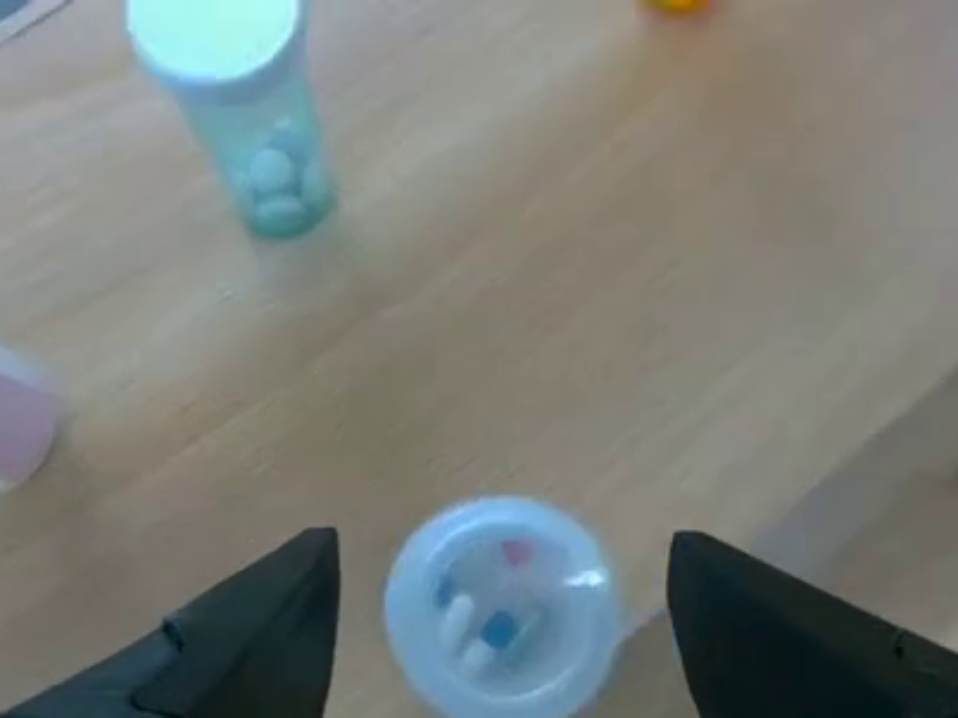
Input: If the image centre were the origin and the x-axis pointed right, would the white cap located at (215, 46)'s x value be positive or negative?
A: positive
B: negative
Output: B
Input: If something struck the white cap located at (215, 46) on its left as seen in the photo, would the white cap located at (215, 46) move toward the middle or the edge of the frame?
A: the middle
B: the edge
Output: A
